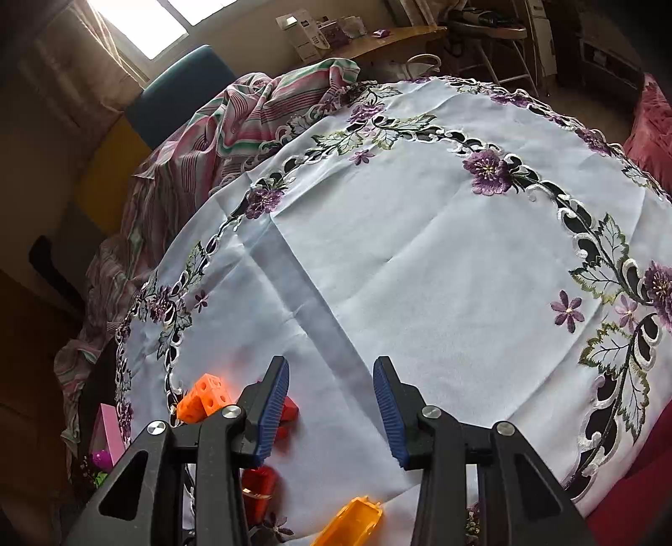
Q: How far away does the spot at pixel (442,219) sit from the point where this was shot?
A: The spot at pixel (442,219) sits about 19.8 centimetres away.
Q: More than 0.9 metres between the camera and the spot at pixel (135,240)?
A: No.
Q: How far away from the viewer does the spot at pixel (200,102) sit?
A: The camera is 60.2 centimetres from the spot at pixel (200,102).
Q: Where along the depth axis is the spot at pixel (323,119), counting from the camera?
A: 35.6 centimetres, roughly.
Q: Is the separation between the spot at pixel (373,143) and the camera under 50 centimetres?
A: Yes.
